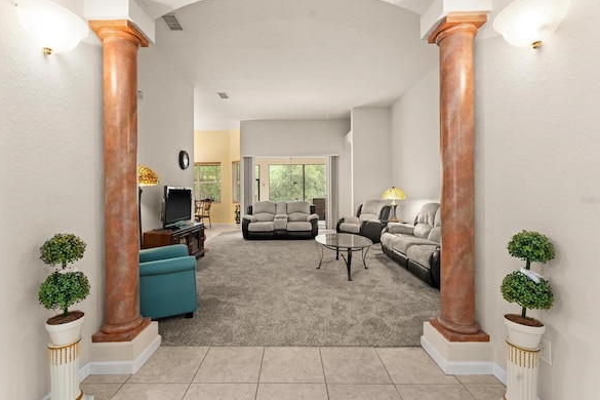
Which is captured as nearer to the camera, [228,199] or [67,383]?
[67,383]

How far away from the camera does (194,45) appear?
4.03m

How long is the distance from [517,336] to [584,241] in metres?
0.58

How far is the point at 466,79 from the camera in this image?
77.7 inches

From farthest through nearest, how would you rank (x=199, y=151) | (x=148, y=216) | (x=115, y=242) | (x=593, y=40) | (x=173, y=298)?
(x=199, y=151), (x=148, y=216), (x=173, y=298), (x=115, y=242), (x=593, y=40)

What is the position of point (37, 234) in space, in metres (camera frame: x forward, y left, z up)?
(1.51, 1.46, -0.19)

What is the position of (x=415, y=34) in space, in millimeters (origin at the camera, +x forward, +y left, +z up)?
(3890, -1560, 2241)

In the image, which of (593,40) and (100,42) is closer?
(593,40)

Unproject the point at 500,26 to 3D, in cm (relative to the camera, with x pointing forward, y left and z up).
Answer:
(157, -108, 94)

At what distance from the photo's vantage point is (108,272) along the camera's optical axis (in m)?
1.95

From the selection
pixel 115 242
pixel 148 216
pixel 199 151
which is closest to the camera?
pixel 115 242

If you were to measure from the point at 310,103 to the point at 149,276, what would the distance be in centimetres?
577

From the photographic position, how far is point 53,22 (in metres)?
1.45

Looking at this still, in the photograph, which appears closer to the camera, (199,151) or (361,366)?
(361,366)

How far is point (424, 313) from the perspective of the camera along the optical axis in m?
2.84

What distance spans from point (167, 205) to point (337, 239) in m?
2.60

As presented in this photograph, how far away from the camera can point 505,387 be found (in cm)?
181

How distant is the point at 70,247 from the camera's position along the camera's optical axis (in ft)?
4.95

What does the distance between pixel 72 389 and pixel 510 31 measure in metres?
3.05

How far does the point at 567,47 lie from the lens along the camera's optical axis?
4.69 feet

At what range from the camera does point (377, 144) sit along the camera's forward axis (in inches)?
303

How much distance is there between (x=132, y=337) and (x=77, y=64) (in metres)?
1.88

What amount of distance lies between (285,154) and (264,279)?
5.41 metres
